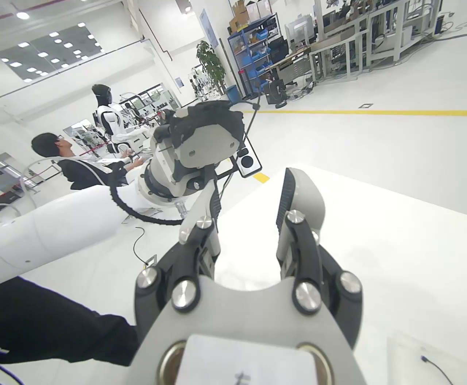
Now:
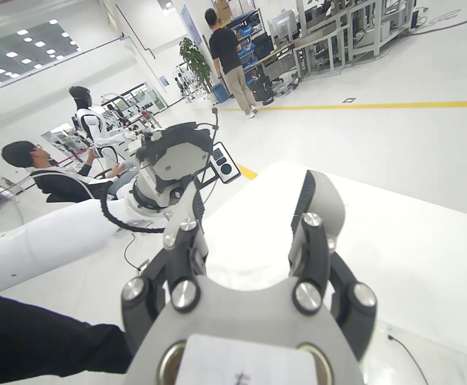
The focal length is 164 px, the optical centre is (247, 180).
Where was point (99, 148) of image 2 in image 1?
[115, 144]
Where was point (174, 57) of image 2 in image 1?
[191, 59]
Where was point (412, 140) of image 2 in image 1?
[435, 149]
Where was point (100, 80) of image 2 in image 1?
[119, 79]
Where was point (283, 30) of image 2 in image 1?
[299, 35]
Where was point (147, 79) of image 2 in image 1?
[163, 80]
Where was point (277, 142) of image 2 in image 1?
[289, 145]
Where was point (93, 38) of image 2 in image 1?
[116, 39]
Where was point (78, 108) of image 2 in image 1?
[99, 104]
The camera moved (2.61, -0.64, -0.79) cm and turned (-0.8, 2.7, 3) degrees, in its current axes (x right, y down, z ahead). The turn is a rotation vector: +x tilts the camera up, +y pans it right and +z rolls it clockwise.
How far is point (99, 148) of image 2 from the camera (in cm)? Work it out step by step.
In image 1: (115, 144)
Lens distortion: small
With the camera's turn undone = (115, 144) rotated by (0.8, -2.7, -3) degrees = (99, 148)
Shift in x = 99 - 99 = 0 px, too small to triangulate
Depth by eye: about 222.4 cm
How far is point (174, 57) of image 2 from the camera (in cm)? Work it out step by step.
In image 1: (191, 59)
Lens distortion: small
With the camera's turn undone = (191, 59) rotated by (0.8, -2.7, -3) degrees = (175, 57)
Shift in x = 175 - 174 = 1 px, too small to triangulate
Depth by eye: about 522.7 cm
